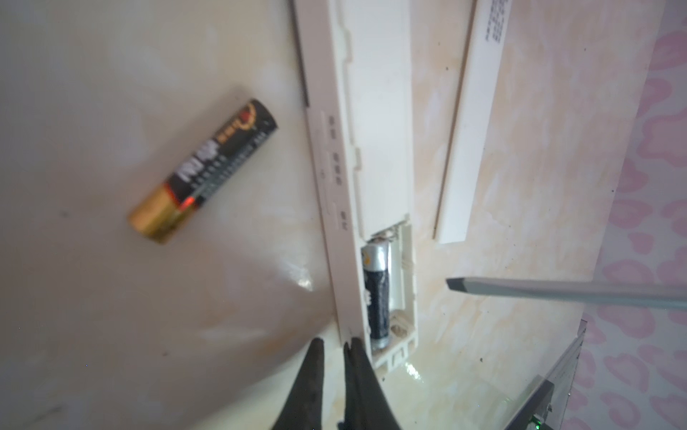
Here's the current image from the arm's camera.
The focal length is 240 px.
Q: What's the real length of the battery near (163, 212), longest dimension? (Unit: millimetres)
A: 42 millimeters.
